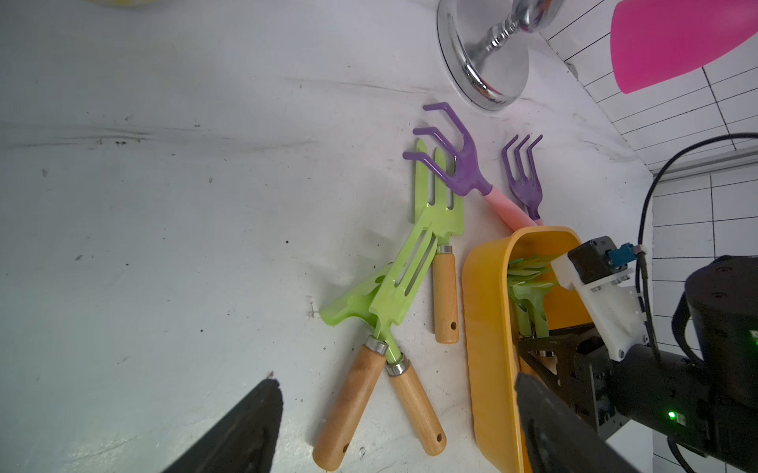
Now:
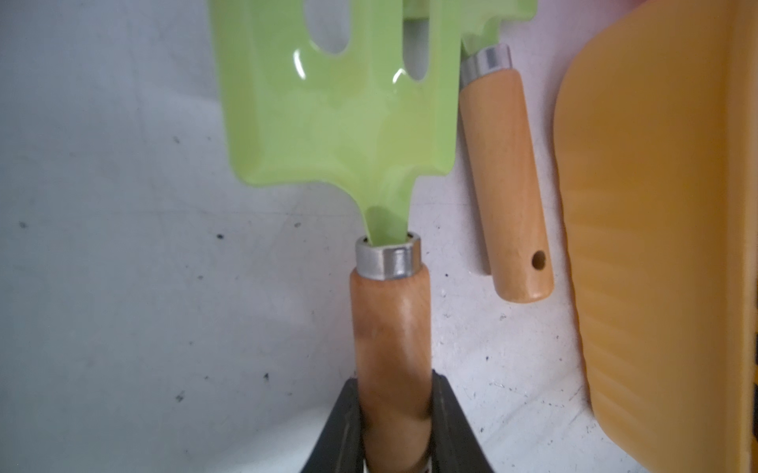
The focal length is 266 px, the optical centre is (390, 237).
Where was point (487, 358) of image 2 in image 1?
[437, 371]
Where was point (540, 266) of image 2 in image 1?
[459, 325]
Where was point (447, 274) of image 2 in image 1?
[423, 325]
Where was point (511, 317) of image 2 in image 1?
[448, 353]
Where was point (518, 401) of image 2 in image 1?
[450, 403]
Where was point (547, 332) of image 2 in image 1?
[464, 367]
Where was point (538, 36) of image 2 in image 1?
[462, 238]
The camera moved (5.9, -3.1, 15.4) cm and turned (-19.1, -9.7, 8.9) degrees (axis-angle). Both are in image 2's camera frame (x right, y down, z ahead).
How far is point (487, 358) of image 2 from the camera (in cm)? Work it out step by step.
Same point in image 1: (437, 371)
Lens distortion: small, but non-square pixels can throw off triangulation
Estimated depth ≈ 12.7 cm
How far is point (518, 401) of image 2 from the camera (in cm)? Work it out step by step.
Same point in image 1: (450, 403)
Lens distortion: small, but non-square pixels can throw off triangulation
Estimated depth ≈ 14.0 cm
